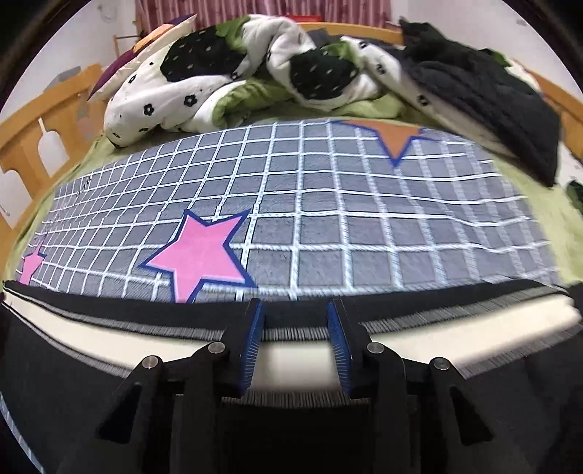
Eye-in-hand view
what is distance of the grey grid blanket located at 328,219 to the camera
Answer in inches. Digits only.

8.2

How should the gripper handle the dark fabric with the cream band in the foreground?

It should pinch a fold of the fabric gently and lift it slowly to avoid pulling or snagging the material.

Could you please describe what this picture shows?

A dark two-fingered gripper is positioned over black fabric with a cream band, behind which lie a grey grid-patterned cloth with stars and a heap of patterned bedding in front of a wooden frame.

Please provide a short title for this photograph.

Gripper Above Fabrics on a Bed

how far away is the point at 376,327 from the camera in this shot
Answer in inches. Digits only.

5.0

